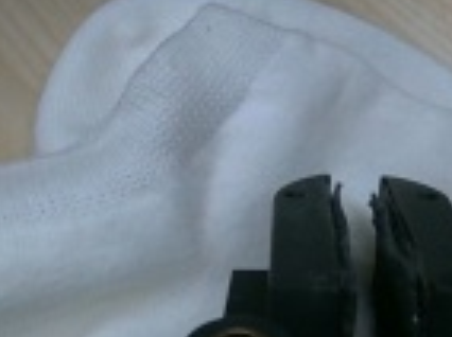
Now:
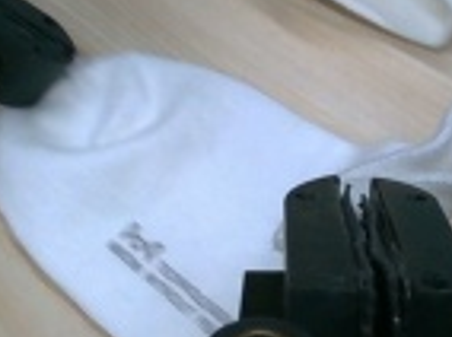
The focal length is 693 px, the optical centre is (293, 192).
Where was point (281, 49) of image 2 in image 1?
out of view
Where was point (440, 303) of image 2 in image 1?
on the gripper
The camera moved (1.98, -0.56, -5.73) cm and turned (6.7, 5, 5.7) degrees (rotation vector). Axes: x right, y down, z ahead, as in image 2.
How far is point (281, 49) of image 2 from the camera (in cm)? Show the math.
Same point in image 1: out of view, so can't triangulate
Depth ≈ 22.2 cm
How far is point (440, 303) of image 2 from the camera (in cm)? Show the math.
Same point in image 1: it moves with the camera, so can't triangulate
Depth ≈ 6.9 cm
